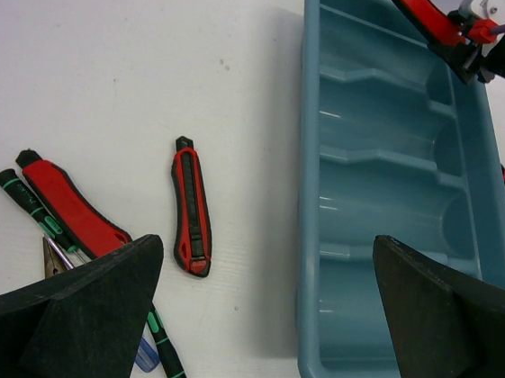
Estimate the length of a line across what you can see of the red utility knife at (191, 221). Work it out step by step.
Actual size ≈ 15.3 cm
Opposite edges: (189, 138), (193, 274)
Size in the image = √((193 - 189)² + (274 - 138)²) = 136 px
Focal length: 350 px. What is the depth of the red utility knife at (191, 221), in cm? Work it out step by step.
Depth = focal length · actual size / size in the image = 350 · 15.3 / 136 = 39.4 cm
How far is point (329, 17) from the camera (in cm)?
50.5
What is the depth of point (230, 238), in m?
0.399
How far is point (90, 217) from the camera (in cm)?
33.5
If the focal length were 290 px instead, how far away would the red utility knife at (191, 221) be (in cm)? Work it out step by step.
Depth = focal length · actual size / size in the image = 290 · 15.3 / 136 = 32.6 cm
